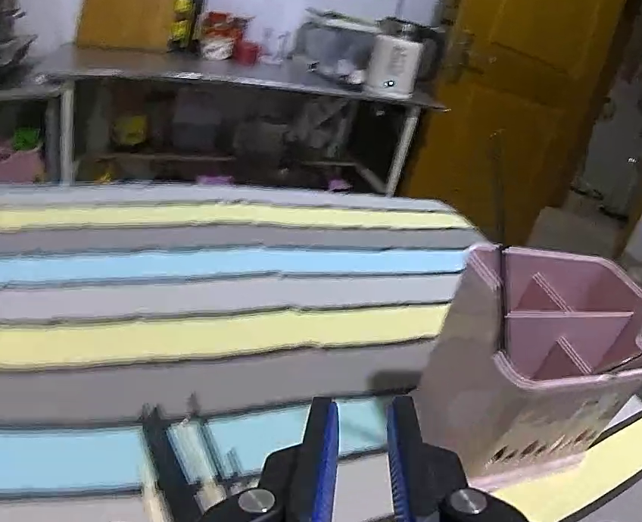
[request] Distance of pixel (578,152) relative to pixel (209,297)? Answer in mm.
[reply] 3412mm
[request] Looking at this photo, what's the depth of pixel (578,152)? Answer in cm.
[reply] 302.9cm
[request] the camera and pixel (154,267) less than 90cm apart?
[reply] Yes
